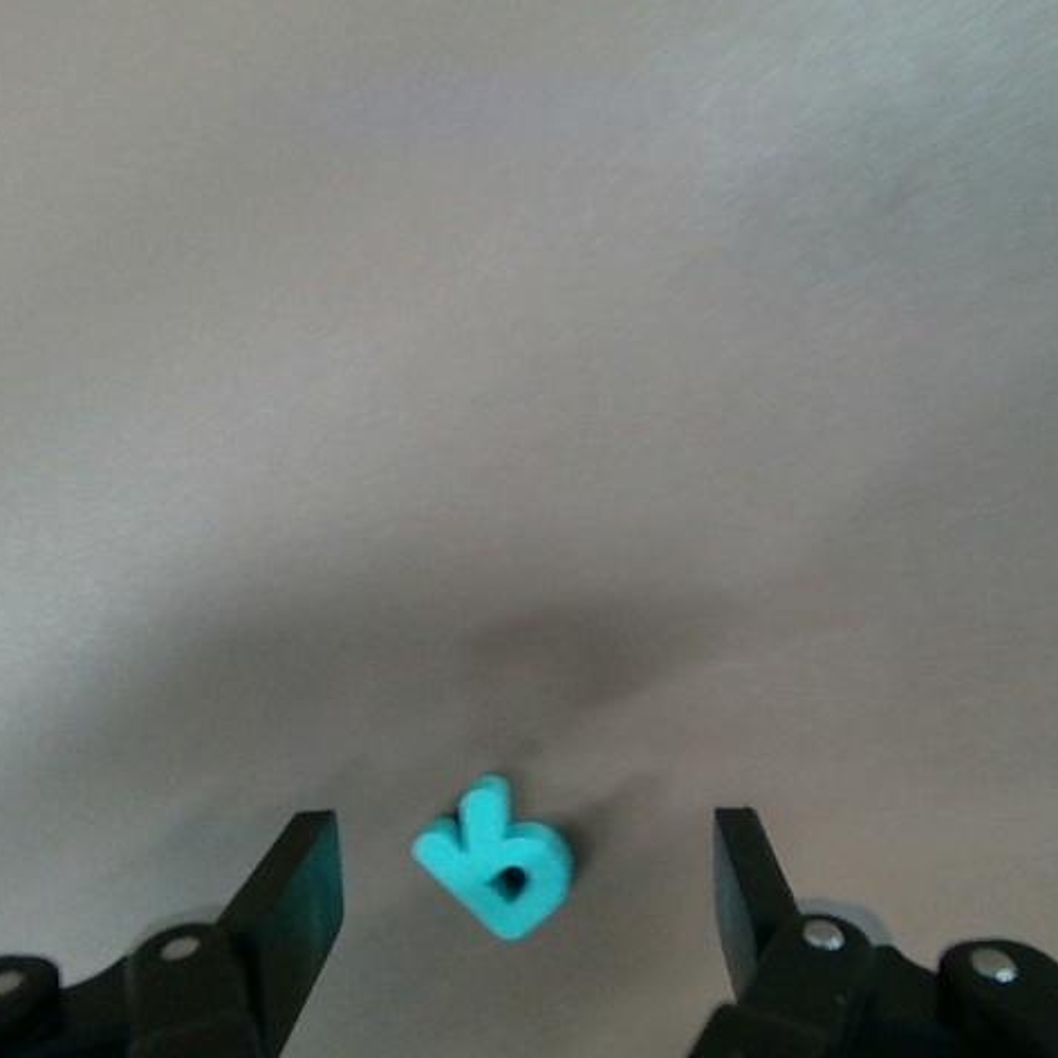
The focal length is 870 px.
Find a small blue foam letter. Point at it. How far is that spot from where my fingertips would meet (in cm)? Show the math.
Where the fingertips would meet: at (526, 839), depth ≈ 16.4 cm
Small blue foam letter: at (505, 868), depth ≈ 20.4 cm
Forward = object depth - fingertip depth = 20.4 - 16.4 = 4.0 cm
Right of the fingertips ≈ -0.8 cm
Down from the fingertips ≈ 2.1 cm
Straight-line distance = √(forward² + right² + down²) = √(4.0² + (-0.8)² + 2.1²) = 4.6 cm
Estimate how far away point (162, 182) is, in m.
0.189
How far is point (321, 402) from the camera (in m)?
0.195
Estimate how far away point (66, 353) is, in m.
0.196
